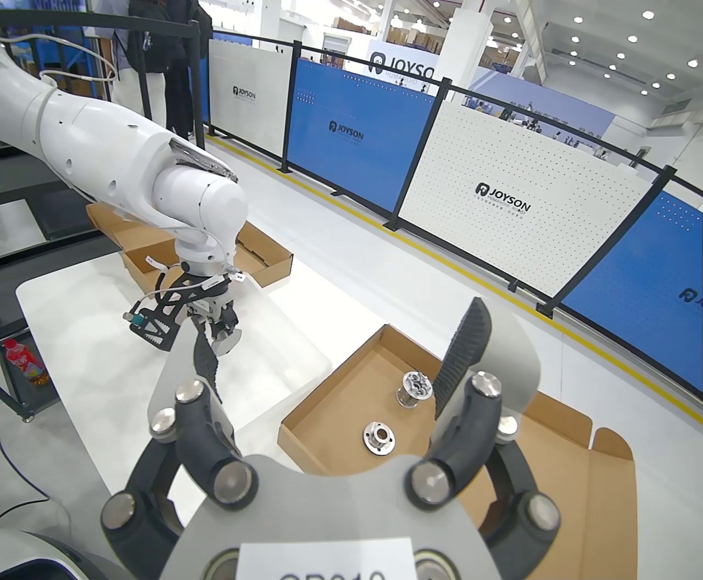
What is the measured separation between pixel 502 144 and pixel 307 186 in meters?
1.717

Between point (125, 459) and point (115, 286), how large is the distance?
37.8 centimetres

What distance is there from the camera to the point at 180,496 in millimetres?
344

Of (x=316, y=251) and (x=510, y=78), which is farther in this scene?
(x=510, y=78)

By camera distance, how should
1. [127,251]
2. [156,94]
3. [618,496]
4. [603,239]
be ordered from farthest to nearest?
[156,94], [603,239], [127,251], [618,496]

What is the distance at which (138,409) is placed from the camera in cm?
41.1

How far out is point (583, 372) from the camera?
1.487 metres

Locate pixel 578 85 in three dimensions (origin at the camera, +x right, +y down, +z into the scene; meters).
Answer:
(3.795, -3.353, 3.765)

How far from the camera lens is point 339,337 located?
1.974 ft

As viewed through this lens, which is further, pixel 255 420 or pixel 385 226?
pixel 385 226

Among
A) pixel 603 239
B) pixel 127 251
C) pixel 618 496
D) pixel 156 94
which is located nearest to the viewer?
pixel 618 496

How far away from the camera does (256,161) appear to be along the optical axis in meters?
2.847

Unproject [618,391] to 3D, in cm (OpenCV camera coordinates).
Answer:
(161.0, 56.8, 143.8)

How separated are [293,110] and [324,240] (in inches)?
55.93

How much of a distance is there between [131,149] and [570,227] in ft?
6.765

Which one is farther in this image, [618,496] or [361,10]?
[361,10]

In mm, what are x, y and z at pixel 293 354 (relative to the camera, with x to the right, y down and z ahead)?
(-100, 126, 538)

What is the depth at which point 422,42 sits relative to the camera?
11.722 ft

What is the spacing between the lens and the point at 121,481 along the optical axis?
34.5 cm

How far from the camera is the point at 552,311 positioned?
181.7 cm

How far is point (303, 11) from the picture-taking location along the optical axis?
368.2 centimetres

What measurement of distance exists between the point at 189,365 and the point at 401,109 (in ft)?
7.491

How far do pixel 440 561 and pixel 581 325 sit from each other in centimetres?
243.8
